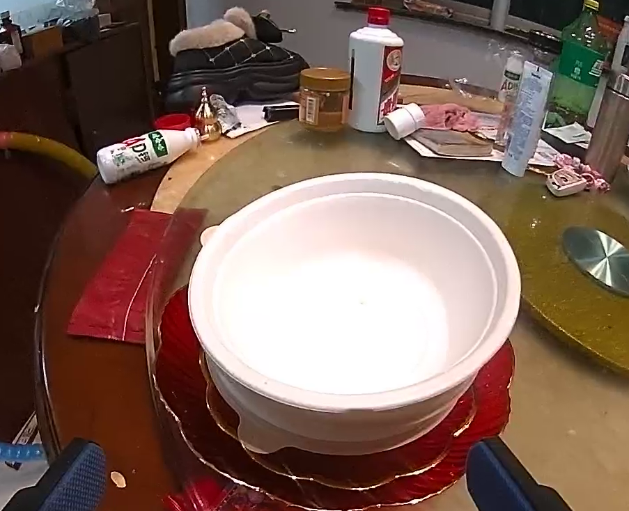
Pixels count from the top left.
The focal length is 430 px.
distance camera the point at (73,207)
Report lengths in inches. Around 19.1 in
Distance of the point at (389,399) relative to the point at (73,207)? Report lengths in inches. Around 19.4 in
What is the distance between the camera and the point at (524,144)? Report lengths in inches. Around 20.8 in
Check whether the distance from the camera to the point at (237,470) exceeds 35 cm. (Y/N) N
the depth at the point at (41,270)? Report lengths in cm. Around 110.0 cm
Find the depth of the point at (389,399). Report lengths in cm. Around 14.2 cm
